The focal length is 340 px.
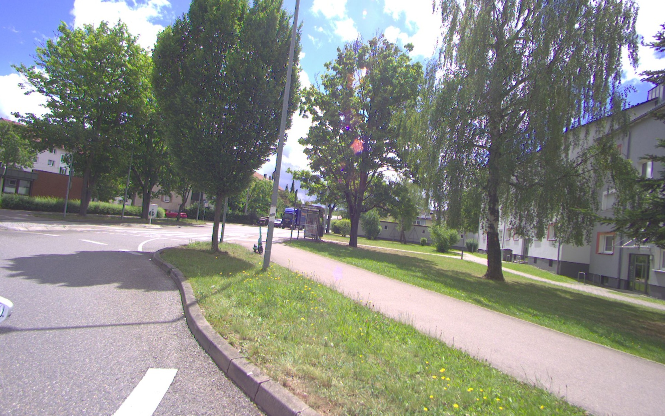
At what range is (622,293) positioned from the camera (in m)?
17.6

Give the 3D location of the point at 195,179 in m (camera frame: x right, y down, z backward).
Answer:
(-4.50, -1.19, -11.10)

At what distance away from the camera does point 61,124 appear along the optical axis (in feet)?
90.0

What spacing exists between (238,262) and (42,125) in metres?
23.5

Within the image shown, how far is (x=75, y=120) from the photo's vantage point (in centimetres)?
2841

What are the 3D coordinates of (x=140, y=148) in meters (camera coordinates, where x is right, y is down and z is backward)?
(-16.89, -5.78, -29.85)

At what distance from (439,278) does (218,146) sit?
8.67 metres

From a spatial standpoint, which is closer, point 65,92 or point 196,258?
point 196,258

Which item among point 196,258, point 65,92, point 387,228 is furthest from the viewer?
point 387,228

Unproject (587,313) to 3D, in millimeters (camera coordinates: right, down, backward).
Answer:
(7000, 2560, -9453)

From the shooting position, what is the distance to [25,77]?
1059 inches

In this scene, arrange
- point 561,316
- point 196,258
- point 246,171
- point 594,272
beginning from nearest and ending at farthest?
point 561,316 → point 196,258 → point 246,171 → point 594,272

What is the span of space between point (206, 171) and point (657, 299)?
21164mm

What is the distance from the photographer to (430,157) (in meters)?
17.6

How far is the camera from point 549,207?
47.5 ft

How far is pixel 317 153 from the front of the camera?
25762mm

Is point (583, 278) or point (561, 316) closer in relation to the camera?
point (561, 316)

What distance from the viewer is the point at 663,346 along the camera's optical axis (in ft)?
20.4

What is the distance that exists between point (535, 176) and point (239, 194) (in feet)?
37.1

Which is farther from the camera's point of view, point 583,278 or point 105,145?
point 105,145

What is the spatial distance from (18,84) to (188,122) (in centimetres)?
2453

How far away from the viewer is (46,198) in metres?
36.2

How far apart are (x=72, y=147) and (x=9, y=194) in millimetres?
14072
